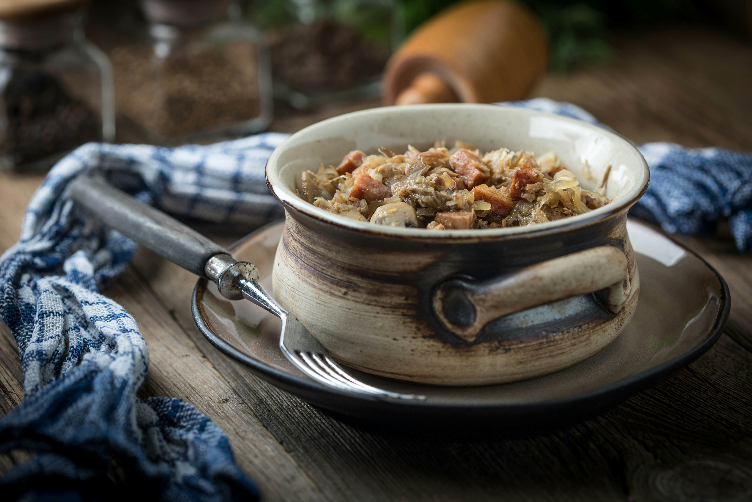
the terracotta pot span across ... 11.7 cm
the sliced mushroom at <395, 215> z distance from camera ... 37.1 cm
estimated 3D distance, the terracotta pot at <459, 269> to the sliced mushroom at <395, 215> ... 3.7 cm
